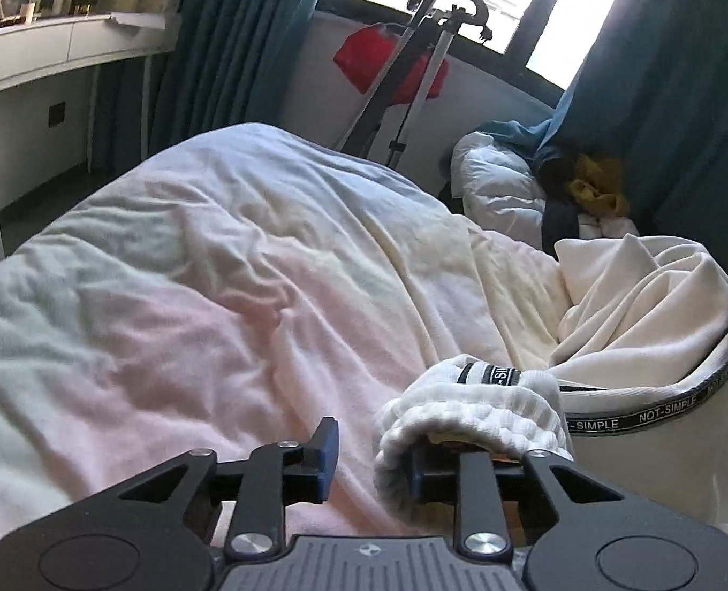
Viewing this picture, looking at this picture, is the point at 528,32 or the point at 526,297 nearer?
the point at 526,297

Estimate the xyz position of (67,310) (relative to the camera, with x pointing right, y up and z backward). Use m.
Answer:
(-0.180, -0.005, -0.198)

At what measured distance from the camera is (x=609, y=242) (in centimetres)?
41.7

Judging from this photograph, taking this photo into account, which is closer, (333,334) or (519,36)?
(333,334)

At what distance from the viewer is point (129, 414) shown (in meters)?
0.174

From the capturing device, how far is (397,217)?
15.58 inches

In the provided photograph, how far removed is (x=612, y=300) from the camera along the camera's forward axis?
0.359m

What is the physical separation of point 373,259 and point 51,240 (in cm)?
26.2

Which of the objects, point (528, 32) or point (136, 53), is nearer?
point (136, 53)

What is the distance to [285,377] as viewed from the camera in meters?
0.224

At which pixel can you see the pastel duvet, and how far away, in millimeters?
(179, 307), 233 millimeters

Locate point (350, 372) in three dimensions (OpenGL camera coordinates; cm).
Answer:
(-0.8, -4.6, -24.2)

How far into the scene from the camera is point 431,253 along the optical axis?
0.380m

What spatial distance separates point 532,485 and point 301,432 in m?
0.148

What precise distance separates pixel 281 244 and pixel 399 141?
0.989m

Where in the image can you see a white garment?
(650,334)

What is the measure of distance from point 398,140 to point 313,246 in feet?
3.189

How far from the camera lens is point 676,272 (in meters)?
0.317

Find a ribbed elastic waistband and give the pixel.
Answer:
[479, 414]

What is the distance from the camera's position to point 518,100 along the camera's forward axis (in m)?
1.320
